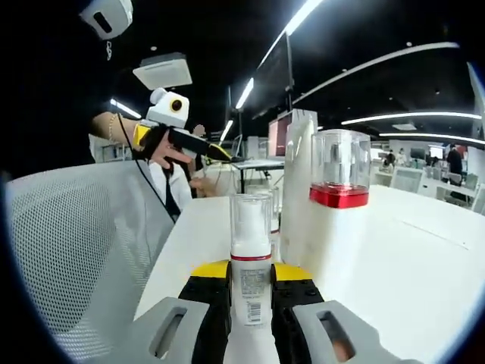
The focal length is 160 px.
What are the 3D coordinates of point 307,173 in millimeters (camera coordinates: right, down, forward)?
(48, -12, 130)

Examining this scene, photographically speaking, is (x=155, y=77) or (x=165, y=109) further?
(x=155, y=77)

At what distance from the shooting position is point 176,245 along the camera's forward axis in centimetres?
25.7

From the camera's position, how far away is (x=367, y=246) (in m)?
0.224

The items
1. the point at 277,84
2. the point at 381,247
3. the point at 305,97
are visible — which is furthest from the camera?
the point at 305,97

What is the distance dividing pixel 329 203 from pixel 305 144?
0.061m

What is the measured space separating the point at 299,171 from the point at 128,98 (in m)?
4.489

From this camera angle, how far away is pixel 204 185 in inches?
72.23

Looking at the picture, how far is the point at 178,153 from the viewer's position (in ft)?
0.937

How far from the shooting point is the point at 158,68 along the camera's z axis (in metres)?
1.614

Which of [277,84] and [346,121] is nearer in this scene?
[277,84]

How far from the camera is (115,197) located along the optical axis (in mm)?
213

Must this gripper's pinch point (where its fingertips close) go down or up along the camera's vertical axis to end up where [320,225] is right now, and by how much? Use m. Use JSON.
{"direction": "up", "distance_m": 0.031}

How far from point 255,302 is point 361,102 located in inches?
196.92

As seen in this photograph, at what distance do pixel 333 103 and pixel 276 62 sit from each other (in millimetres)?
4288

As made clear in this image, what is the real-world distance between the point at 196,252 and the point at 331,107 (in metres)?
5.205

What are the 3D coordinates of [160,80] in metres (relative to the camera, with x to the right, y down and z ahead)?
(-1.631, -1.913, 1.999)

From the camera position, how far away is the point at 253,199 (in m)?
0.094

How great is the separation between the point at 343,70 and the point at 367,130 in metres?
3.101

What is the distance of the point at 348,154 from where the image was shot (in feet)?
0.281

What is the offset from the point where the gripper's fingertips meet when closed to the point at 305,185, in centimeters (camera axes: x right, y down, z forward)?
(3.4, -5.8, 0.4)

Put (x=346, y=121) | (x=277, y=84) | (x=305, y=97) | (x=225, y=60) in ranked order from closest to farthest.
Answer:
(x=277, y=84)
(x=225, y=60)
(x=305, y=97)
(x=346, y=121)

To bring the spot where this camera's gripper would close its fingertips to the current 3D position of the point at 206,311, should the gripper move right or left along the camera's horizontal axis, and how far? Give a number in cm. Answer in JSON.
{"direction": "left", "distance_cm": 2.9}

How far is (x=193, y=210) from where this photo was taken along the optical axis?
1.546 feet

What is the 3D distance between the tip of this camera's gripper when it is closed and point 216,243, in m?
0.169

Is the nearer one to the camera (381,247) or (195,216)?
(381,247)

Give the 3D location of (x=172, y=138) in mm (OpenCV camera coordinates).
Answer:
(-155, -97, 275)
